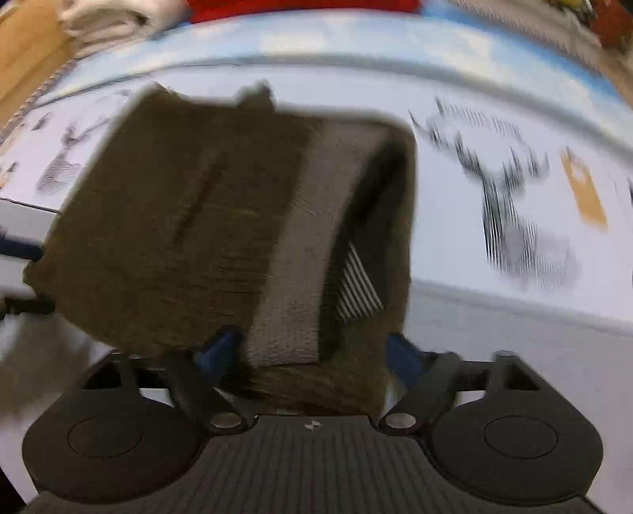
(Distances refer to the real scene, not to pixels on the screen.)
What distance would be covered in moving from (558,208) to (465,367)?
276 millimetres

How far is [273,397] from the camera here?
13.8 centimetres

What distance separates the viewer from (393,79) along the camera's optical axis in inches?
13.15

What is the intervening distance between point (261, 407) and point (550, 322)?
8.97 inches

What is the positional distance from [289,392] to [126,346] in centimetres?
10.6

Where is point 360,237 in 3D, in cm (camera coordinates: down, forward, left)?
(-1.8, 16.3, -2.2)

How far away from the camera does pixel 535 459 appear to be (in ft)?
0.123

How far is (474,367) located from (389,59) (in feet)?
1.448

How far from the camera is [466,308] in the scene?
19.9cm

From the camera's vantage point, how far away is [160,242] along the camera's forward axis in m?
0.176

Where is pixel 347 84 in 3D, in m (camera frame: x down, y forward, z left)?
(-0.239, 0.328, -0.035)

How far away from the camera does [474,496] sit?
34 millimetres

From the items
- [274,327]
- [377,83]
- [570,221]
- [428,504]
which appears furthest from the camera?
[377,83]

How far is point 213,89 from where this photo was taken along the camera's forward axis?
0.346 metres

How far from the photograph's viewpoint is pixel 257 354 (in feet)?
0.452

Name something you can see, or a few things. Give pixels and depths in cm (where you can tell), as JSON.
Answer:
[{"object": "pants", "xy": [178, 218], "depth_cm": 18.2}, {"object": "lighter inner waistband", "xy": [309, 237]}, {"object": "striped label", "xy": [356, 285], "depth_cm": 15.5}]

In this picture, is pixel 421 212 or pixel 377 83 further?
pixel 377 83

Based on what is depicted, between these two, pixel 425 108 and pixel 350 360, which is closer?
pixel 350 360
